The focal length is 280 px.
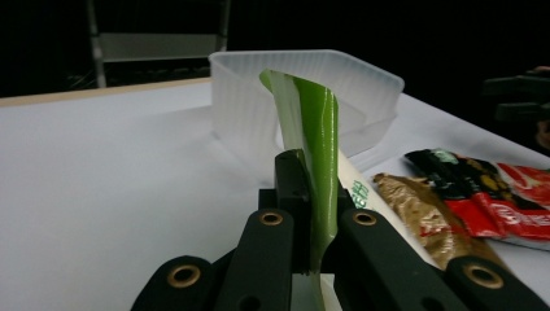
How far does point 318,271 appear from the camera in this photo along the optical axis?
78 mm

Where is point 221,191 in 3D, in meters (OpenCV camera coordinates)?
(-0.051, 0.034, 0.269)

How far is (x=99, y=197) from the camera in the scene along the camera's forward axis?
234 millimetres

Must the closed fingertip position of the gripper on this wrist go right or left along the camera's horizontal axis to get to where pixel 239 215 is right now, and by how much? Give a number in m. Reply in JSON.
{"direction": "left", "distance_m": 0.041}

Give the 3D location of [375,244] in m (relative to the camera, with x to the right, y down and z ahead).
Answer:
(0.022, 0.020, 0.062)

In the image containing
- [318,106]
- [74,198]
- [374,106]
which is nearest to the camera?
[318,106]

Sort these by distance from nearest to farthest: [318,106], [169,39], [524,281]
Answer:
1. [318,106]
2. [524,281]
3. [169,39]

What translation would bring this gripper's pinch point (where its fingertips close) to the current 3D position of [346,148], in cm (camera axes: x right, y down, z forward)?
(7.7, -1.6, 22.5)

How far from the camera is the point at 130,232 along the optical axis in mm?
214

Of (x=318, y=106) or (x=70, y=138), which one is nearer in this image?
(x=318, y=106)

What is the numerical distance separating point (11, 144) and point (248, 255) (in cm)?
31.7

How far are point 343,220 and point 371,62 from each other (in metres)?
1.651

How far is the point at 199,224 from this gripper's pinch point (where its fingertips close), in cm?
14.8

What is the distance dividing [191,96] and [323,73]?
20.3 centimetres

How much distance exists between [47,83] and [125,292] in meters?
1.388

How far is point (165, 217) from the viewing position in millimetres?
232

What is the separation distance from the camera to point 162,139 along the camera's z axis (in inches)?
12.37

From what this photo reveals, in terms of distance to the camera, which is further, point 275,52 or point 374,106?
point 374,106

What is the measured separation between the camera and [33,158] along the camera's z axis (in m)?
0.253

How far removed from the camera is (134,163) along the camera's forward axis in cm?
27.4

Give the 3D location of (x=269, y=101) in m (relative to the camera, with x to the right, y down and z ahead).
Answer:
(-0.005, -0.046, 0.238)

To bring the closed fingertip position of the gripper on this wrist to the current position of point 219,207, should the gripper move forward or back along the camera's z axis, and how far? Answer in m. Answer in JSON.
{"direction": "forward", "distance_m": 0.139}

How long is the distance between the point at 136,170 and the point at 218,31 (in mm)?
1763

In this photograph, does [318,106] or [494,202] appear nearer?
[318,106]

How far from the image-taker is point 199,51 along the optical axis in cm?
182.2

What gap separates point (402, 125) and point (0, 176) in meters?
0.525

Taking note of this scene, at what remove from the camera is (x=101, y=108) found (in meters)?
0.340
